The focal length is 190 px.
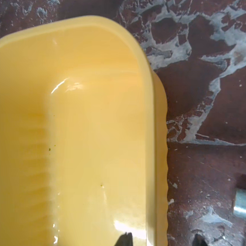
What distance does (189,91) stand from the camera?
0.523 ft

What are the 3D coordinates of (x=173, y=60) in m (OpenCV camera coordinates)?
(0.045, -0.051, 0.167)

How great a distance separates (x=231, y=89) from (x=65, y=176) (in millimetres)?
189

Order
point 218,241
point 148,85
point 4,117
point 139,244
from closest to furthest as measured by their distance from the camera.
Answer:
point 148,85, point 218,241, point 139,244, point 4,117

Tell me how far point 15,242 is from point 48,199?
4.5 centimetres

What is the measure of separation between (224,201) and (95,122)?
14.1 cm

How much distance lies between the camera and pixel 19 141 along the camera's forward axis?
21.2cm

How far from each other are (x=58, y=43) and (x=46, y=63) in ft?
0.145

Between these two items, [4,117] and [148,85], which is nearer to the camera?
[148,85]

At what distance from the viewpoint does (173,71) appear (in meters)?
0.167

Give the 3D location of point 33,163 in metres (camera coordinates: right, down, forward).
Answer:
(-0.092, 0.041, 0.222)

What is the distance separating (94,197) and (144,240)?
67mm

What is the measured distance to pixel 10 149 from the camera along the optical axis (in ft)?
0.672

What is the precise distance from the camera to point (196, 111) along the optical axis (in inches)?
6.15

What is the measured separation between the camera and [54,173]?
0.233 m

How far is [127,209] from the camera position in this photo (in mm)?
186

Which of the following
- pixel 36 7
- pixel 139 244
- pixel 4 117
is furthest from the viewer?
pixel 36 7

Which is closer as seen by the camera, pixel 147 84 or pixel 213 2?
pixel 147 84

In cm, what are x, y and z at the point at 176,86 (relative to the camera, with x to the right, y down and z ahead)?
(4.8, -3.0, 16.6)

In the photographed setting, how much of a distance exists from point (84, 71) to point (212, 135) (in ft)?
0.454

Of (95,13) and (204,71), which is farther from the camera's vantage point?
(95,13)

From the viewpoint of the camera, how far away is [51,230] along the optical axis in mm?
232

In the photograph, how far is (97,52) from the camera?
0.545 feet
